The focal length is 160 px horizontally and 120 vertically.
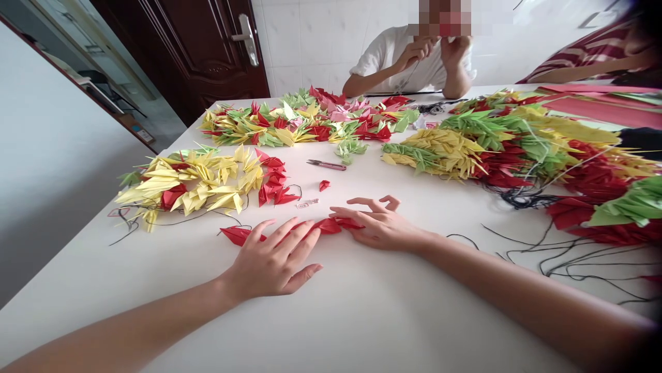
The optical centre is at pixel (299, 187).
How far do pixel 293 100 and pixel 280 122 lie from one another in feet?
1.087

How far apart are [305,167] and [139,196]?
35.3 cm

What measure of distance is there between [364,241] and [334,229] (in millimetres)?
52

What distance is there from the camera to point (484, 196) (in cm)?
33.8

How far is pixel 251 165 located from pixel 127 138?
3.380ft

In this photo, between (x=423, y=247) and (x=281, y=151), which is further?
(x=281, y=151)

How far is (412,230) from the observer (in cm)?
24.1

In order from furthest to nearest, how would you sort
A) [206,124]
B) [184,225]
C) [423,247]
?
[206,124] > [184,225] > [423,247]

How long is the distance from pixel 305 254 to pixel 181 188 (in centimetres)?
34.3

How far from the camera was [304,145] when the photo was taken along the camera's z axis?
0.494 meters

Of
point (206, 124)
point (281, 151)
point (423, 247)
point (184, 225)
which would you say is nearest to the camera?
point (423, 247)

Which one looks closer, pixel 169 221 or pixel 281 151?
pixel 169 221

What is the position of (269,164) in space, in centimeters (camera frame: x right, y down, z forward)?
(-7.4, -7.3, 39.8)

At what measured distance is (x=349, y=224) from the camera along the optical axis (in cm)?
29.3

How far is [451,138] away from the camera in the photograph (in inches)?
13.05

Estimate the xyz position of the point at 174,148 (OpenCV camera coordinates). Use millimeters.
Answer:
(-424, -173, 553)

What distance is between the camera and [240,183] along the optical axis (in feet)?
1.200

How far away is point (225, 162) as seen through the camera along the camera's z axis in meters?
0.405

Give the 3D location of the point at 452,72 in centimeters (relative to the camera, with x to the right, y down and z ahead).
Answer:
(55.5, -55.2, 59.4)

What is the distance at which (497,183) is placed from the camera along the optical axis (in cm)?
34.4

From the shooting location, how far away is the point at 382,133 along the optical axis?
1.574ft

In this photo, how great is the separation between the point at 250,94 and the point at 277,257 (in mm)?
1767
